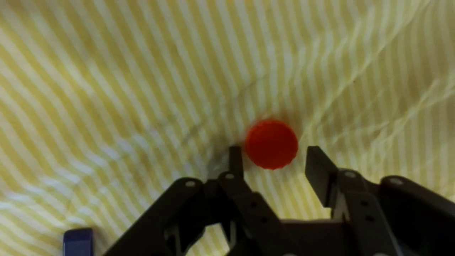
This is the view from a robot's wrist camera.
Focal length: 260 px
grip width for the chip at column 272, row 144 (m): 0.033
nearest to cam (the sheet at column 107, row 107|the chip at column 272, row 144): sheet
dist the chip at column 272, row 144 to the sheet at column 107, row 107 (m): 0.093
